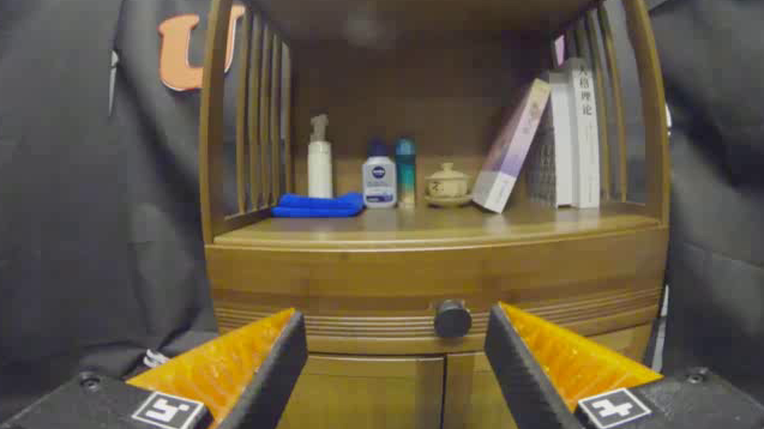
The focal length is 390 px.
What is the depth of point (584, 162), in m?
0.55
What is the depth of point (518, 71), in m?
0.76
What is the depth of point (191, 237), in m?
1.04
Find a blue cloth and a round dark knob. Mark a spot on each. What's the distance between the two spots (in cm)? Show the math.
Blue cloth: at (298, 206), depth ≈ 59.8 cm
Round dark knob: at (452, 318), depth ≈ 34.2 cm
Difference in the image plane ≈ 23.0 cm
Depth difference = 59.8 - 34.2 = 25.6 cm
Distance = sqrt(difference in the image plane^2 + depth difference^2) = sqrt(23.0^2 + 25.6^2) = 34.4 cm
